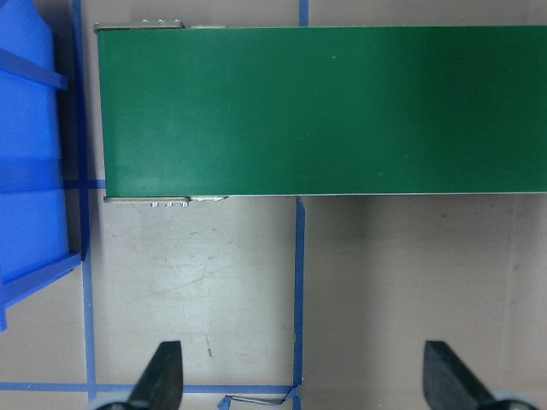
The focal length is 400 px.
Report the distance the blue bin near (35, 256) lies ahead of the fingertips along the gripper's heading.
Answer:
0.215m
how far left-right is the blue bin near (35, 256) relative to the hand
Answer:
left by 0.243m
